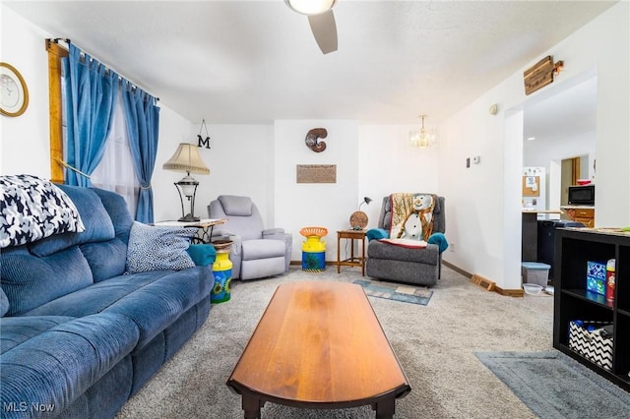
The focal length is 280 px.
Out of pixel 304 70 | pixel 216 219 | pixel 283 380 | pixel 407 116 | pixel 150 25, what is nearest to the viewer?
pixel 283 380

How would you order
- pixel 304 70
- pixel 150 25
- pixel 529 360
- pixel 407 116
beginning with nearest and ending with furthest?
pixel 529 360 < pixel 150 25 < pixel 304 70 < pixel 407 116

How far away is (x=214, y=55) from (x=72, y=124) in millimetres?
1244

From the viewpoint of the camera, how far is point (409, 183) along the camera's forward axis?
4516 mm

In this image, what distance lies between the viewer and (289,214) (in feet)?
14.0

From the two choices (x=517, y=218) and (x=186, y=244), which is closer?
(x=186, y=244)

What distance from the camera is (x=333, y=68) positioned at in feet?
8.43

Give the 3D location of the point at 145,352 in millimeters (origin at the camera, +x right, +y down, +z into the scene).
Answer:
(-826, 697, 1349)

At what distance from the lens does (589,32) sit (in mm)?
1937

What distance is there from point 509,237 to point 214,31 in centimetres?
329

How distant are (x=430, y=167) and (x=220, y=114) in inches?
132

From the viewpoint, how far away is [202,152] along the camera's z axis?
4.53m

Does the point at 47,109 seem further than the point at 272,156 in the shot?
No

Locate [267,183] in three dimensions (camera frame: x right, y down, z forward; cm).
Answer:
(-79, -43, 457)

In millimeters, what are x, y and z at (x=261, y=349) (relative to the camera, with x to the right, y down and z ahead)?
(-200, 522, 1032)

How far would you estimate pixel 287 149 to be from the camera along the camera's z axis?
167 inches

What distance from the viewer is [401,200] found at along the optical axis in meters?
3.72

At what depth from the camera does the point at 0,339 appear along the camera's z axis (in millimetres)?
905

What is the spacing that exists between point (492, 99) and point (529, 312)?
2.19 metres

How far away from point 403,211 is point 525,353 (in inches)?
84.6

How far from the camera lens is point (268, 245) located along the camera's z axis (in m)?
3.36

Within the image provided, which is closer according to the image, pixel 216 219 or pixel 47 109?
pixel 47 109

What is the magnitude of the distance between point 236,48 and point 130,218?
1.58 m
